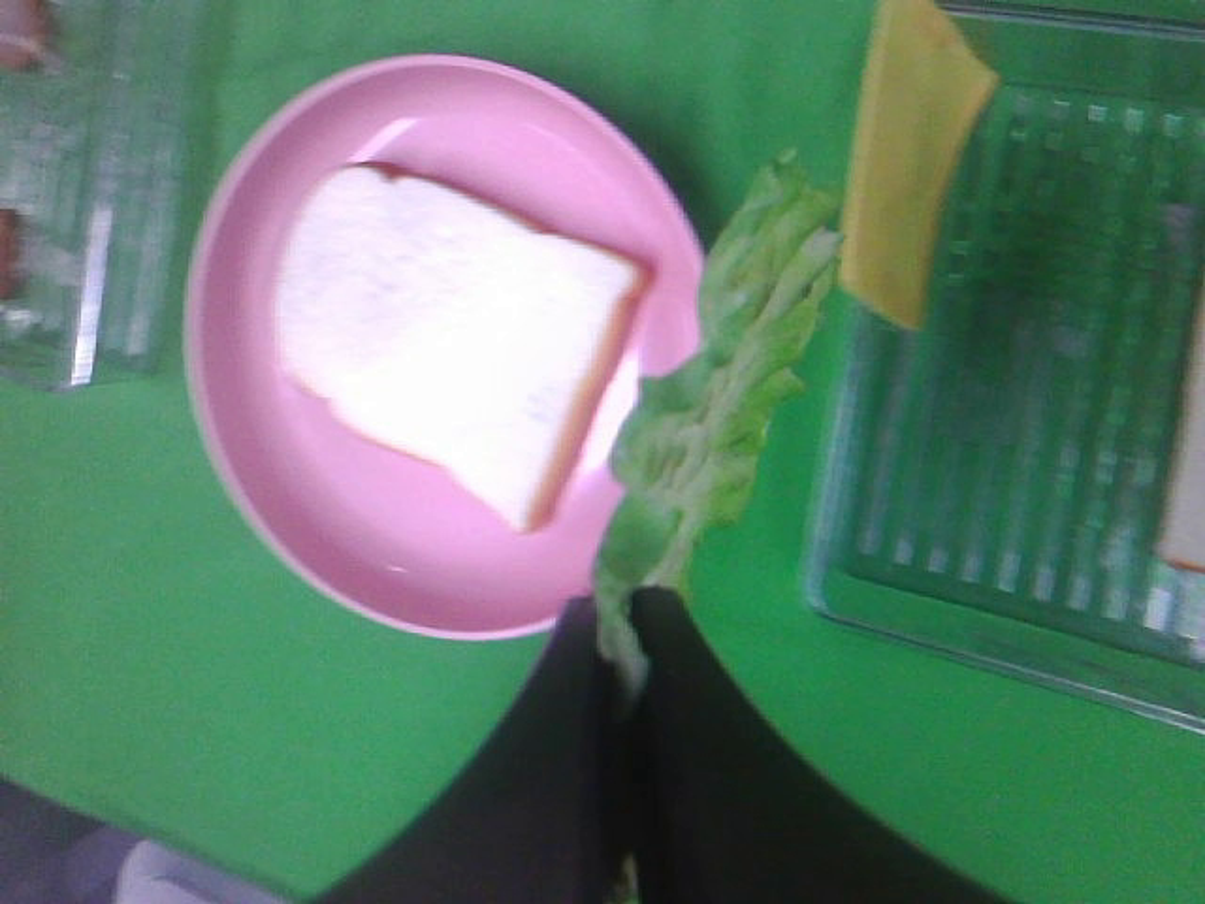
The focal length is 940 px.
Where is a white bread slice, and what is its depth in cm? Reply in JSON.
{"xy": [458, 330], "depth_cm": 34.4}
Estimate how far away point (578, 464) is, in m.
0.354
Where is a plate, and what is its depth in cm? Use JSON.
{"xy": [366, 518], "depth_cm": 37.7}
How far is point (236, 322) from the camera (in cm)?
37.6
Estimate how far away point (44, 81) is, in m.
0.416
